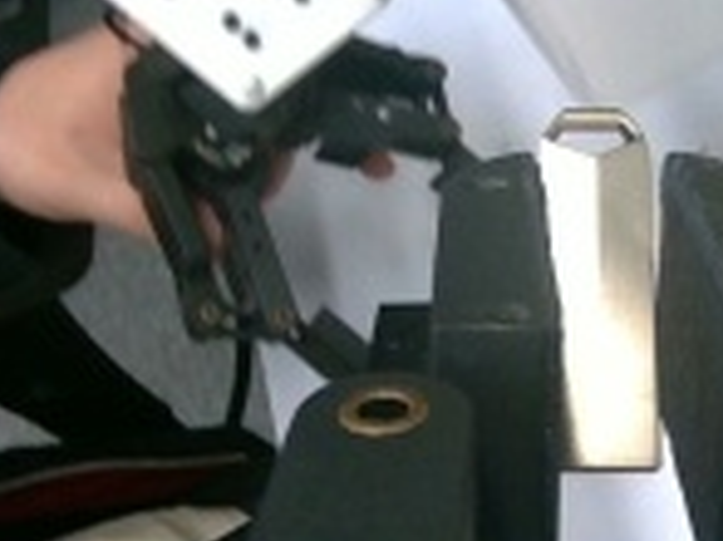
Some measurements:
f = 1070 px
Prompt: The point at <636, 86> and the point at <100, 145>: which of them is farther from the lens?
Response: the point at <100, 145>

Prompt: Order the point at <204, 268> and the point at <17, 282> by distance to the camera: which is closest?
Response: the point at <204, 268>

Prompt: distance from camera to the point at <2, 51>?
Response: 16.3 in

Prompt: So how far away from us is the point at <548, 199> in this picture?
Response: 3.9 in

